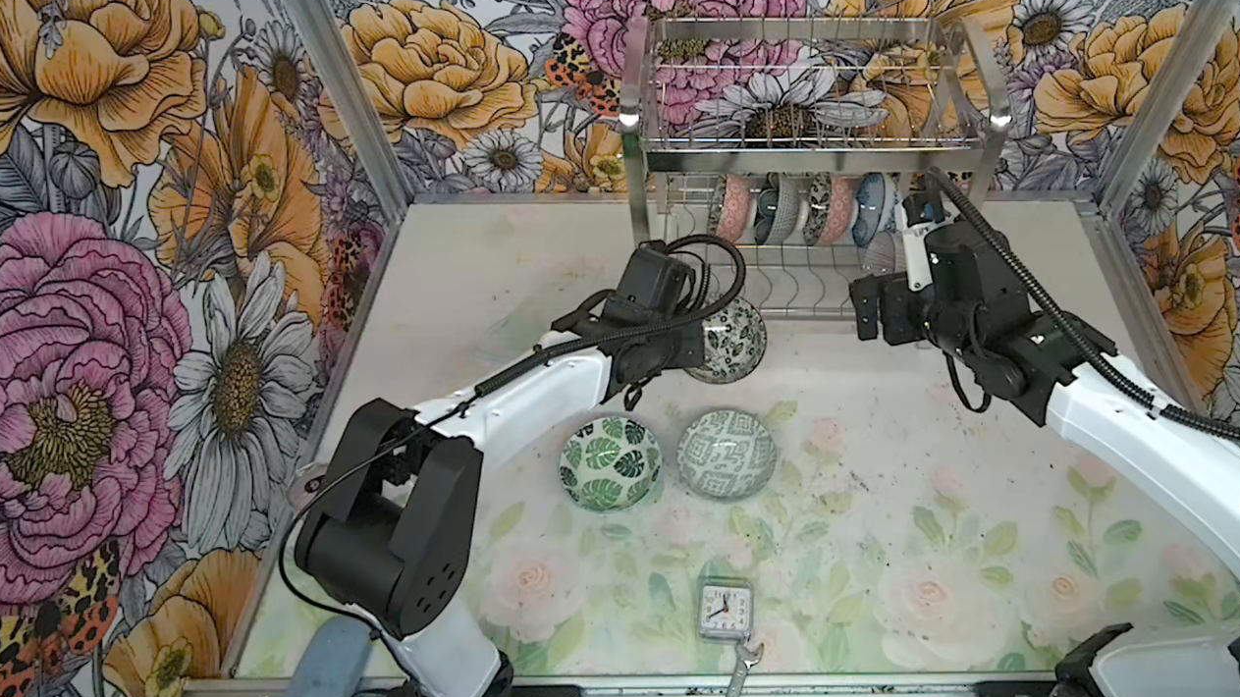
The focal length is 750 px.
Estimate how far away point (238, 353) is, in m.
0.855
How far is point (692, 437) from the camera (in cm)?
91.6
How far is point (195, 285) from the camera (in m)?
0.789
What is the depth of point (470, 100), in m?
1.113
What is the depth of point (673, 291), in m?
0.742
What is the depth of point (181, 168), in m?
0.765
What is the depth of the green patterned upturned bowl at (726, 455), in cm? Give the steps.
Edge pixels: (726, 406), (726, 504)
Physical span ≈ 11.5 cm
Span in the image = 504 - 406 = 98 px
Depth = focal length · physical span / span in the image = 750 · 11.5 / 98 = 88.0 cm
